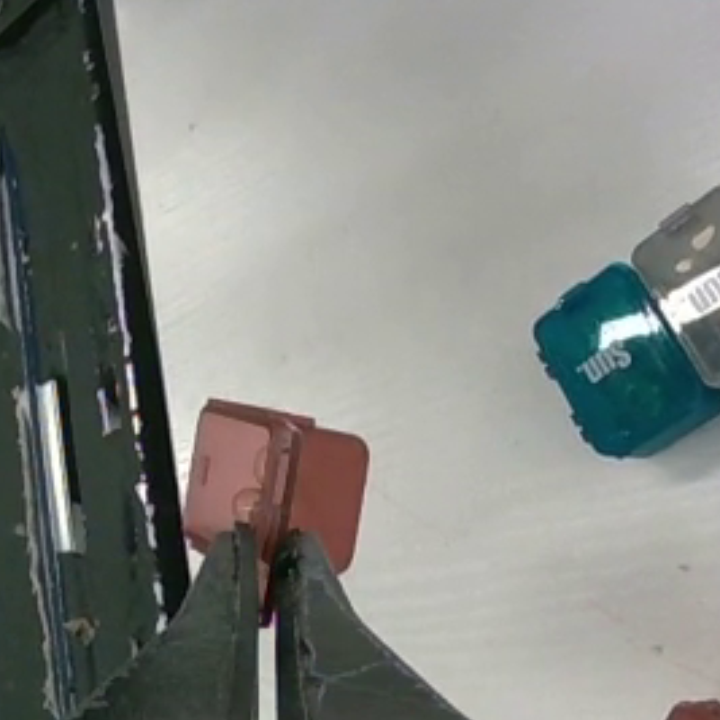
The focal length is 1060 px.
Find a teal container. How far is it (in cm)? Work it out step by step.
Position in the image: (637, 395)
Edge pixels: (564, 294), (673, 441)
Size in the image = √((673 - 564)² + (441 - 294)²) = 183 px
Actual size ≈ 4.3 cm
Distance = focal length · actual size / size in the image = 1060 · 4.3 / 183 = 24.9 cm
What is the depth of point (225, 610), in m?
0.110
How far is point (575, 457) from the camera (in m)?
0.268
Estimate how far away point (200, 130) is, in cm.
37.4
